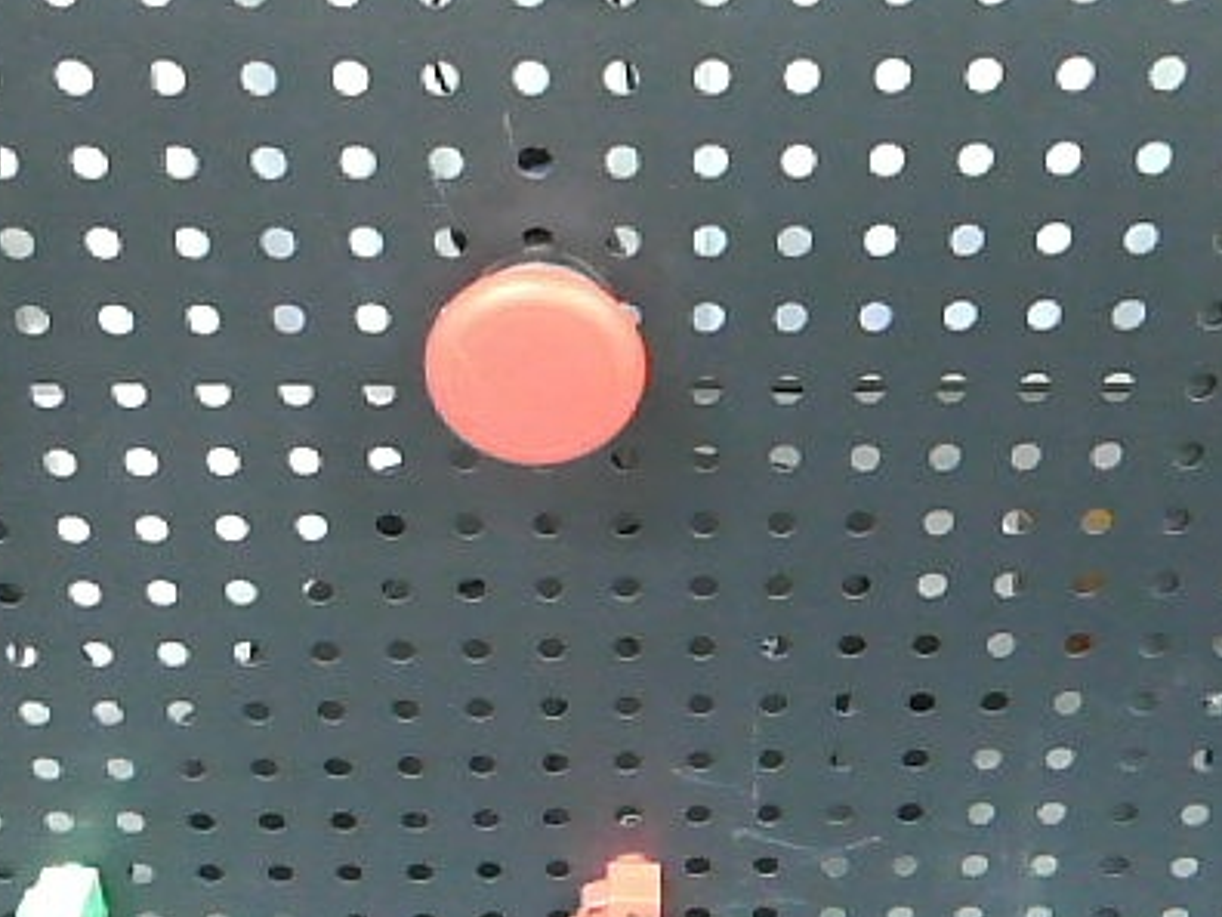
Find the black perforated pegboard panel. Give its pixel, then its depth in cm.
(97, 75), 26.3 cm
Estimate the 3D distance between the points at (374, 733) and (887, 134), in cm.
17.0
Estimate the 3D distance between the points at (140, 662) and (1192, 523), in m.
0.221
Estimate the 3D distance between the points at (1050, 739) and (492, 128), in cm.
18.5
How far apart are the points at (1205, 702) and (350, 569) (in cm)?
18.5
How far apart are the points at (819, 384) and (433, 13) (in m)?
0.100
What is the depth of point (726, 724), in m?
0.329
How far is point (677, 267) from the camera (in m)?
0.281
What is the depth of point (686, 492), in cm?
30.3
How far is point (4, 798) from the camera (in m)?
0.339
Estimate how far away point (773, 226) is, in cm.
27.7
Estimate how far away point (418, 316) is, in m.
0.285
